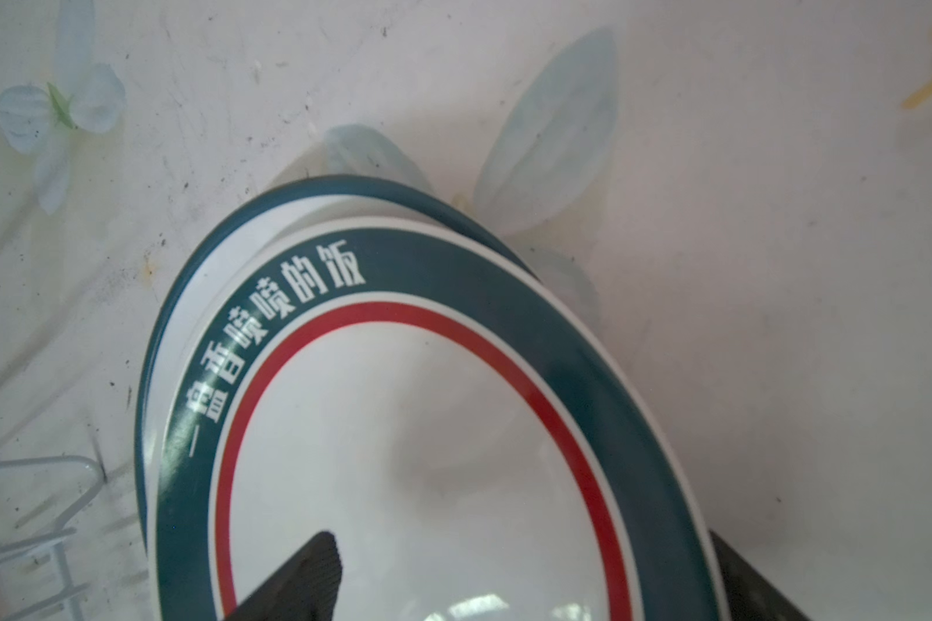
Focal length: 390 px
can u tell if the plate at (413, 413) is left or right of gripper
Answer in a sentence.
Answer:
The side of the gripper that the plate at (413, 413) is on is the left.
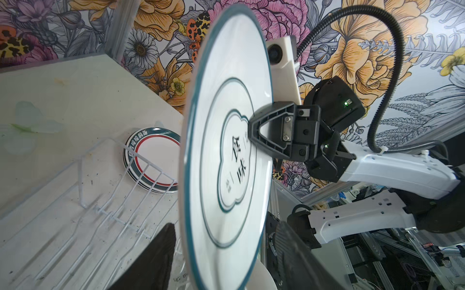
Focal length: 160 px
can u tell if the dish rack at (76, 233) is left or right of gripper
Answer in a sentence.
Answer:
The side of the gripper that the dish rack at (76, 233) is on is the left.
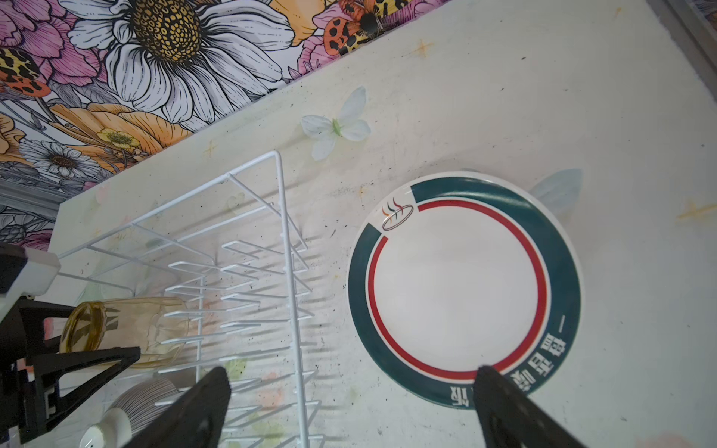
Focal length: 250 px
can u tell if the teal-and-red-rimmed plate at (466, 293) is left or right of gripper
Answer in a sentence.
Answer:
The side of the gripper that the teal-and-red-rimmed plate at (466, 293) is on is the right.
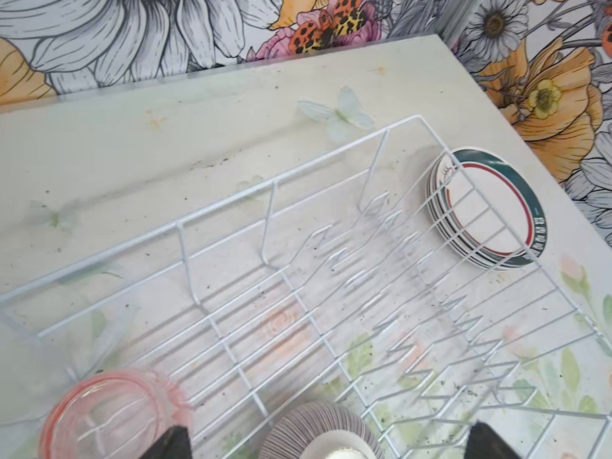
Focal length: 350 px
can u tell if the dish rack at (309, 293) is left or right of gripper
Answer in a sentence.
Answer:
The side of the gripper that the dish rack at (309, 293) is on is the left.
